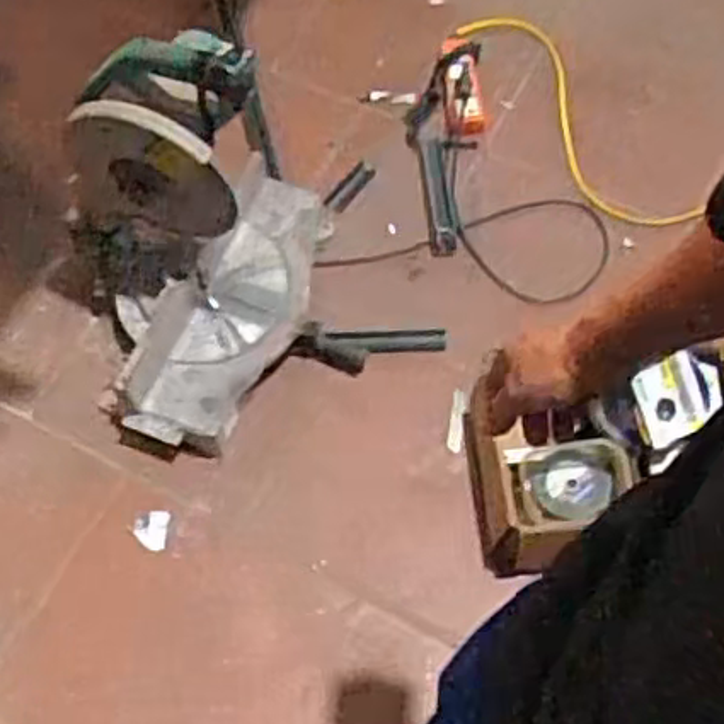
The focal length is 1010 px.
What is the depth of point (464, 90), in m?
1.794
